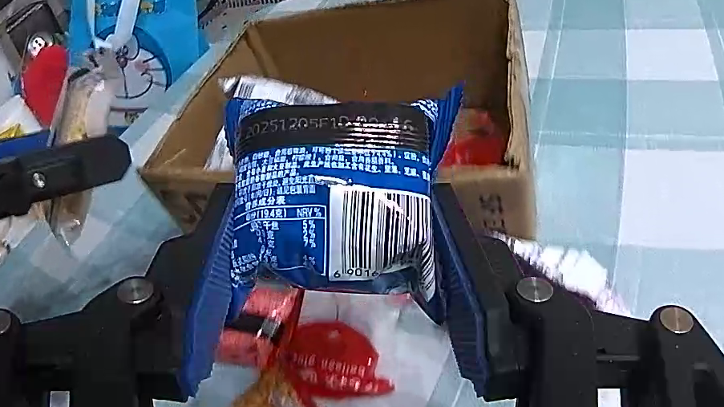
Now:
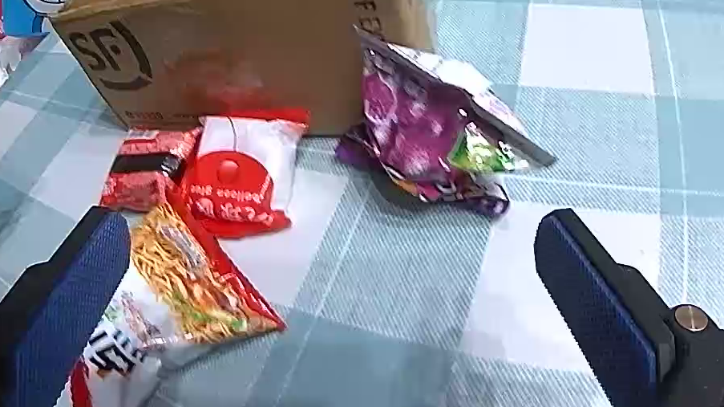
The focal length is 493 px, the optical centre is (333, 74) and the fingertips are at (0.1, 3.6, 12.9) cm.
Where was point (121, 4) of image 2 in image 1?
[219, 175]
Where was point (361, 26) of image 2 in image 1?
[485, 226]
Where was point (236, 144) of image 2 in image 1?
[339, 313]
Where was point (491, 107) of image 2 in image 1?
[609, 303]
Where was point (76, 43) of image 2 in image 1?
[167, 198]
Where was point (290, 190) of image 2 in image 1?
[393, 357]
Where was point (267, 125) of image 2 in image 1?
[371, 298]
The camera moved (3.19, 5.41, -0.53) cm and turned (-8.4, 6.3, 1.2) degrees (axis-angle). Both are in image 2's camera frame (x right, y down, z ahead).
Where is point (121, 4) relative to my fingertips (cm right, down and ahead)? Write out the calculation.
Match in image 1: (219, 175)
Lens distortion: too large to triangulate
Estimated depth ≈ 25.0 cm
Right of the camera ≈ -11.6 cm
Down from the camera ≈ -3.8 cm
Offset = (right, down, depth) - fingertips = (-11.6, -3.8, 25.0) - (0.1, 3.6, 12.9) = (-11.7, -7.4, 12.1) cm
Between the fingers? no
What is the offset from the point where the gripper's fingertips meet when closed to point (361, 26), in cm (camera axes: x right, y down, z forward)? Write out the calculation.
Match in image 1: (485, 226)
Lens distortion: significant, but it mostly cancels in the depth
Without the rotation = (485, 226) rotated by (8.4, -6.3, -1.2) degrees = (426, 144)
Parallax in y = 144 - 26 = 118 px
Pixels from centre = 144 - 74 = 70 px
Depth = (focal length * move down - pixels from centre * move ahead) / parallax = (493 * 5.41 - 70 * (-0.53)) / 118 = (2667.13 - (-37.1)) / 118 = 2704.23 / 118 = 22.9 cm
Right of the camera = (x - centre x) * depth / focal length = (361 - 333) * 22.9 / 493 = 1.3 cm
Down from the camera = (y - centre y) * depth / focal length = (26 - 74) * 22.9 / 493 = -2.2 cm
Offset = (right, down, depth) - fingertips = (1.3, -2.2, 22.9) - (0.1, 3.6, 12.9) = (1.2, -5.8, 10.0) cm
Between the fingers? no
